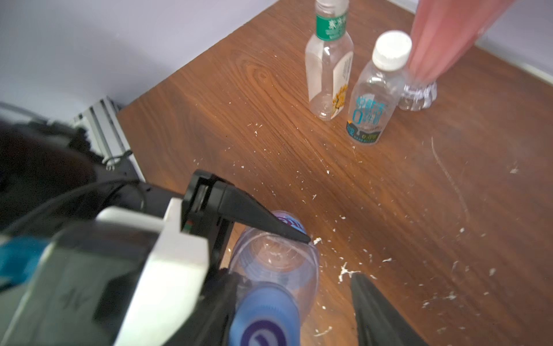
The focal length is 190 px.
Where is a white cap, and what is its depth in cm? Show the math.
Location: (391, 49)
Edge pixels: (374, 45), (408, 56)
Span in the image = √((408 − 374)² + (56 − 45)²) = 36 px
Actual span ≈ 4.1 cm
Depth = focal length × actual span ÷ span in the image = 190 × 4.1 ÷ 36 = 21.6 cm
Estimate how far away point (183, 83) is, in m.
0.49
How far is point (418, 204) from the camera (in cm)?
32.5
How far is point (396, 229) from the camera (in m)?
0.31
